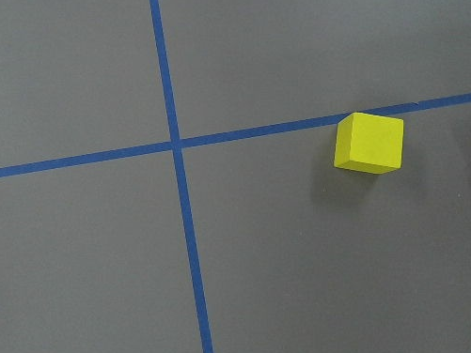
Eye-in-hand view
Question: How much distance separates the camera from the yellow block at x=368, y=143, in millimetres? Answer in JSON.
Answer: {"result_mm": 424}

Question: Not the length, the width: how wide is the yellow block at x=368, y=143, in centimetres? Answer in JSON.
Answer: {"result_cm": 6.5}

